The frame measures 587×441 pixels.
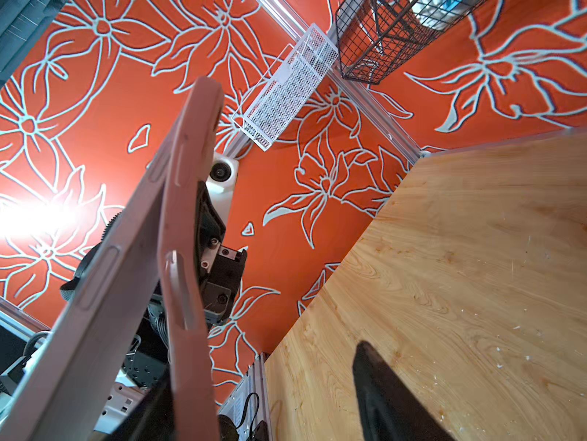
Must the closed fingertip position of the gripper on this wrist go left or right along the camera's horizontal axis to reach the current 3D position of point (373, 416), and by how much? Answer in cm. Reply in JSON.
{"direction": "right", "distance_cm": 3.2}

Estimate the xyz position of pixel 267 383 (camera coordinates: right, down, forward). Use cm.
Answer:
(-6.9, 38.5, 63.2)

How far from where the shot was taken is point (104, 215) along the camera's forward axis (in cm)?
62.7

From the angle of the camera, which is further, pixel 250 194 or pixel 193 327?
pixel 250 194

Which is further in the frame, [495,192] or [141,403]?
[495,192]

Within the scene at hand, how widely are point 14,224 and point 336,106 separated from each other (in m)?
0.91

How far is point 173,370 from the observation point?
0.218ft

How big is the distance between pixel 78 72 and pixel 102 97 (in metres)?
0.07

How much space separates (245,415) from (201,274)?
603 millimetres

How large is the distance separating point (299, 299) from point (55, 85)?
2.748 ft

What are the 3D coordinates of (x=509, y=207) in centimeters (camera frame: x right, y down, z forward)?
(33.9, -2.0, 41.1)

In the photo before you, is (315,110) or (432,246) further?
(315,110)

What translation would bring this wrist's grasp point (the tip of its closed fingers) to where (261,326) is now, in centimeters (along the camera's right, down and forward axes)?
(-9.3, 25.3, 65.8)

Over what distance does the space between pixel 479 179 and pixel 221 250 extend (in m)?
0.52

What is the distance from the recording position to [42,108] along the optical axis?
22.41 inches

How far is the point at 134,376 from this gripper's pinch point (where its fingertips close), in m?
0.23

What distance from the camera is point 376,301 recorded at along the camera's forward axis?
1.675 feet

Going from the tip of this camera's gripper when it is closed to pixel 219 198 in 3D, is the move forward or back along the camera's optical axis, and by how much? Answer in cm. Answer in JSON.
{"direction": "forward", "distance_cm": 14.4}

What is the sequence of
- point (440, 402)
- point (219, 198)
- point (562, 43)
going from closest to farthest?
point (219, 198) → point (440, 402) → point (562, 43)

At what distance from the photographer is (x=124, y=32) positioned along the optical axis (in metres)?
0.59

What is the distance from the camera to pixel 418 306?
0.43m

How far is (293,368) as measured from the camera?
58.5 cm

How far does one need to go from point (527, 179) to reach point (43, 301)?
1091 millimetres

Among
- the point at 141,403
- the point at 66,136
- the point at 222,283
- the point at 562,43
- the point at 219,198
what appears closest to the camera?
the point at 141,403

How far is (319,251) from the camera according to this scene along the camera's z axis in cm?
76.4

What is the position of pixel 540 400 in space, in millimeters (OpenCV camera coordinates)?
(236, 161, 258)

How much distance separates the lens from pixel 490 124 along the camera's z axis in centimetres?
53.1
